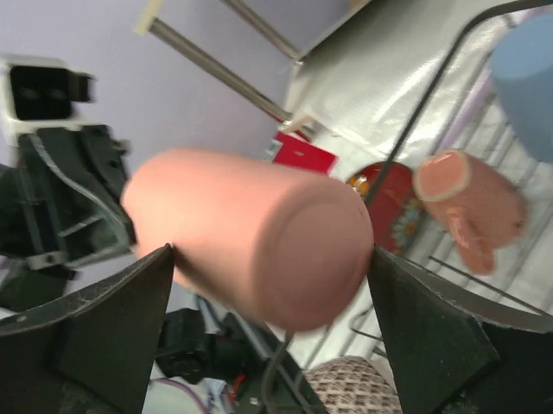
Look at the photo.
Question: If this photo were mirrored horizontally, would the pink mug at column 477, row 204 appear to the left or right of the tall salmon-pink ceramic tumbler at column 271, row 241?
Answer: left

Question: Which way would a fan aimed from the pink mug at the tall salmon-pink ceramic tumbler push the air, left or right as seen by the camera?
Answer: left

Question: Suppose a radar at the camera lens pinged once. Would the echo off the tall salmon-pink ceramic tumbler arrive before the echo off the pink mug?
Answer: yes

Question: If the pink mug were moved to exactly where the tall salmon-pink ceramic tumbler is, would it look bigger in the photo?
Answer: yes

